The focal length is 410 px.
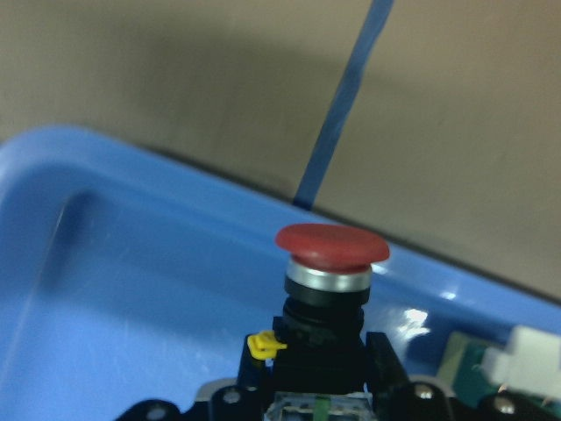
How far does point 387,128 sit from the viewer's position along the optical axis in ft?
0.668

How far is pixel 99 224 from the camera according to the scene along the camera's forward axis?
0.188 meters

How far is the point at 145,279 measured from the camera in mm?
192

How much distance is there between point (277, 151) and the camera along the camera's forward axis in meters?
0.198

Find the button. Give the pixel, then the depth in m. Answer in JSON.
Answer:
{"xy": [332, 246], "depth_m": 0.130}

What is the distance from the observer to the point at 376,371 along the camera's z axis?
0.125 meters

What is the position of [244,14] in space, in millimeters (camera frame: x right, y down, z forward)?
(-18, -93, 192)

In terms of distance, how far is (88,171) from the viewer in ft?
0.545

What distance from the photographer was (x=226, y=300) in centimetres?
19.7

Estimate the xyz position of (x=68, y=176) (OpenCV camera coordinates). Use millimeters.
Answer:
(-90, -15, 171)

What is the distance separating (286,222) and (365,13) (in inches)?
4.38

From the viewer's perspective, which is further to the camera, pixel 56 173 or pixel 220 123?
pixel 220 123

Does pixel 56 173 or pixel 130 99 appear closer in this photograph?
pixel 56 173

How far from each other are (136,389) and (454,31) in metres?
0.236

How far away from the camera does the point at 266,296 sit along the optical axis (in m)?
0.199

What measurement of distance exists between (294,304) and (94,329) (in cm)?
10.9

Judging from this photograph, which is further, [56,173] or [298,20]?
[298,20]

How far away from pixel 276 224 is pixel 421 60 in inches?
4.44
